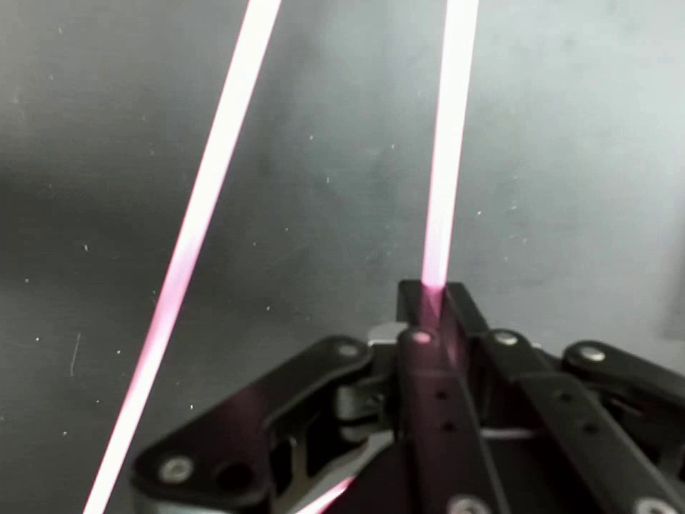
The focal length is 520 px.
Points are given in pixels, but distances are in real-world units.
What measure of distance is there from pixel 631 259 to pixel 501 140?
103 mm

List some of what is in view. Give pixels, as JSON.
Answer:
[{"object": "gripped strand", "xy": [449, 143]}]

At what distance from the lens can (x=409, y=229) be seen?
27.1cm

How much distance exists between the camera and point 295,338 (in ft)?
0.927

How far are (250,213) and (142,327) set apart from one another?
0.084m

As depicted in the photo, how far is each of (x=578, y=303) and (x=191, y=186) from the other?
0.714 feet

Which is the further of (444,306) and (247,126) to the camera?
(247,126)

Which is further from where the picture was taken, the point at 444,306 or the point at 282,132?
the point at 282,132

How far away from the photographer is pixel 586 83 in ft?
0.845

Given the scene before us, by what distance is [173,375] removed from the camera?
28.2cm

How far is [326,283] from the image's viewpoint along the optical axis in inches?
10.83

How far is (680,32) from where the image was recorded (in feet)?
0.836

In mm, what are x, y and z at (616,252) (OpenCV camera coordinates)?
(150, -3, 287)

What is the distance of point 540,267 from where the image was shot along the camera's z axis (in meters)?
0.285

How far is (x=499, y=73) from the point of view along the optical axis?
0.252 meters

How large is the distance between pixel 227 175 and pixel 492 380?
0.175 metres

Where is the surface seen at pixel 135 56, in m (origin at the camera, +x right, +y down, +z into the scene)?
(-0.092, -0.090, 0.234)

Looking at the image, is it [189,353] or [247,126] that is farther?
[189,353]
